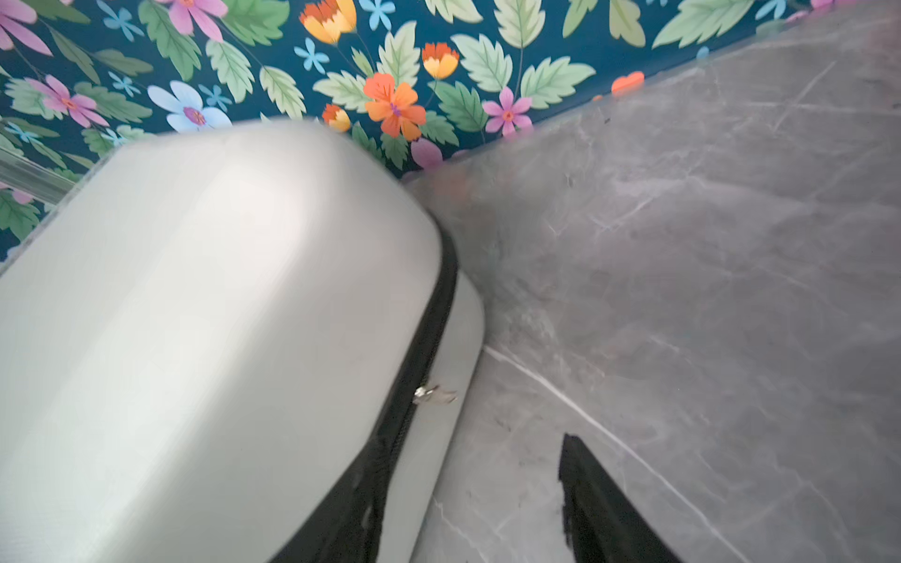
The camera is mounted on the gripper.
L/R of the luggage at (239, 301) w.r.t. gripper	left
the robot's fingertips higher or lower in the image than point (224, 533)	higher
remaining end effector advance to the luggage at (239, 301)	34 mm
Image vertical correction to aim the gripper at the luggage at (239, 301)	up
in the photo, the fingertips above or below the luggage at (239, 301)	below
